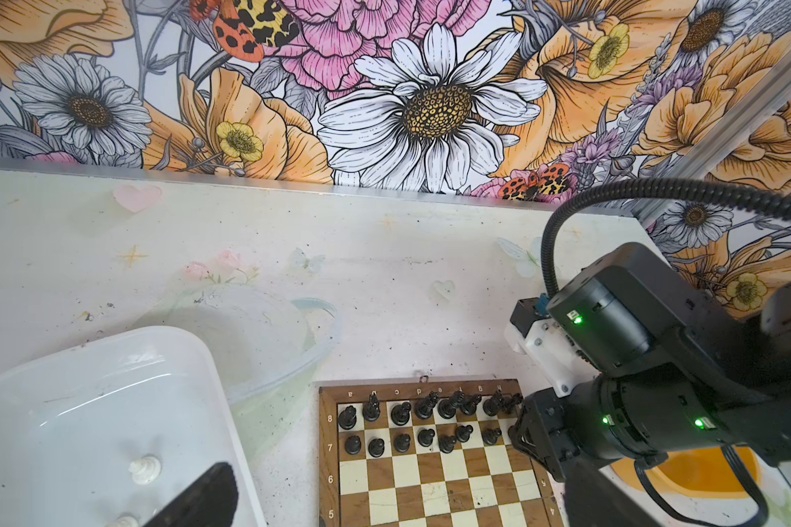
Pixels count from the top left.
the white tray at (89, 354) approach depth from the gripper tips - 167 millimeters
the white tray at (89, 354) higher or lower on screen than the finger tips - higher
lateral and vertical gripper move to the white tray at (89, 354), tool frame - left by 254 millimeters, down by 81 millimeters
